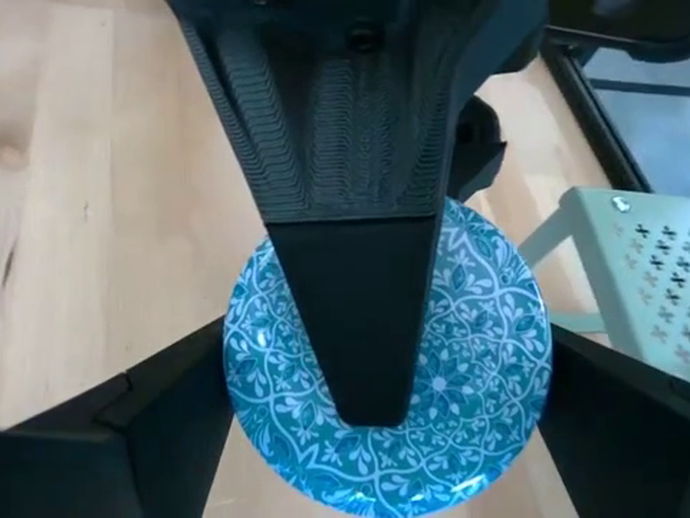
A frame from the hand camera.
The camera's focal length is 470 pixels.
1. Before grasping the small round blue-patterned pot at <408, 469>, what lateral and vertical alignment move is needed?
2 mm to the right / 9 mm down
